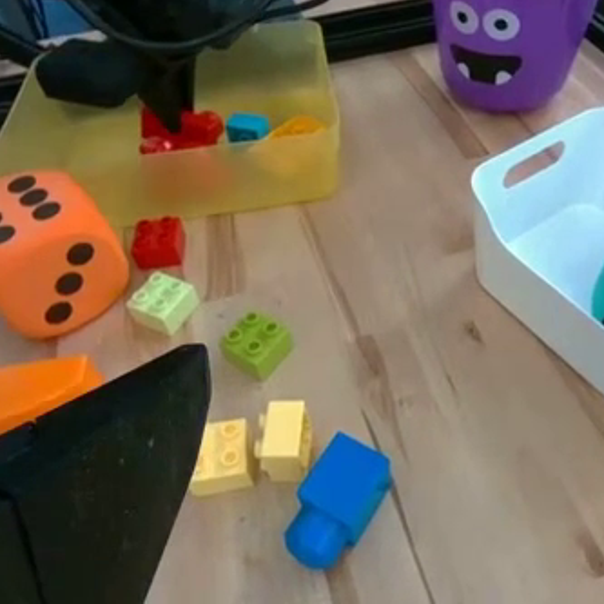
Is the blue block at pixel x=345, y=485 too wide to fit in a gripper that opens to 0.05 metres?
Answer: No.
Ignoring left and right, is the yellow tray at pixel x=265, y=77 up or down from the blue block at pixel x=345, y=485 in the picture?
Answer: up
Does moving the blue block at pixel x=345, y=485 to where the yellow tray at pixel x=265, y=77 is mean moving it farther from the camera or closer to the camera?
Answer: farther
